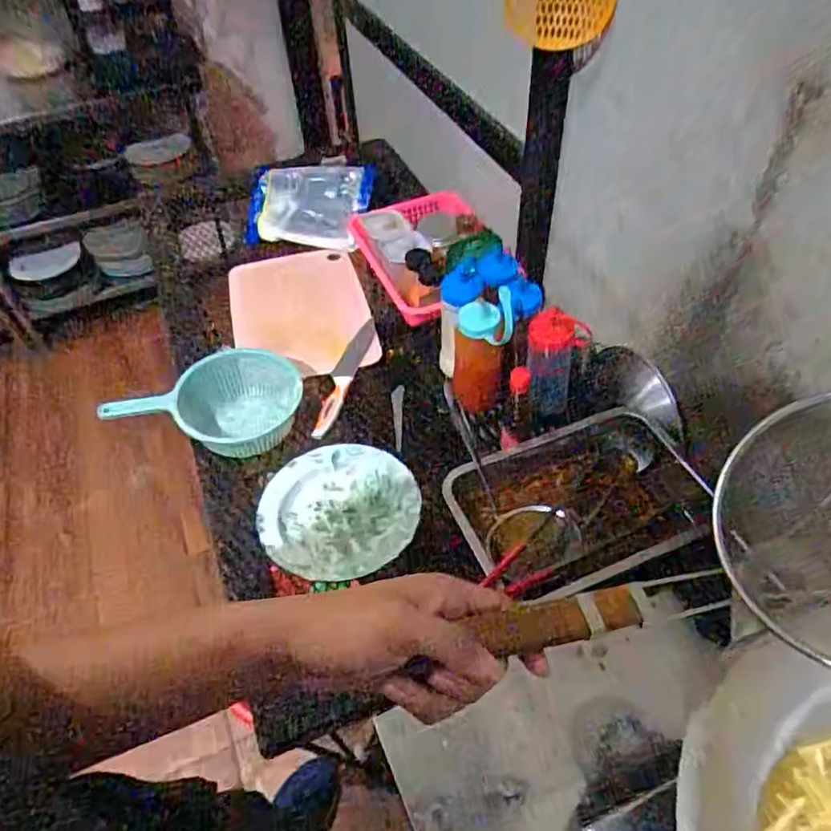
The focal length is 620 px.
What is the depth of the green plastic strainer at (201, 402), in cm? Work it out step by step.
Edge pixels: (101, 403), (265, 452)
Physical size ≈ 25.1 cm
Apparent size = sqrt((265 - 101)^2 + (452 - 403)^2) = 171 px
Depth = focal length * physical size / apparent size = 620 * 25.1 / 171 = 91.0 cm
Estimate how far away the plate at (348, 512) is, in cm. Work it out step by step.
Edge pixels: (255, 512), (421, 512)
Physical size ≈ 22.2 cm
Apparent size = 421 - 255 = 166 px
Depth = focal length * physical size / apparent size = 620 * 22.2 / 166 = 82.9 cm
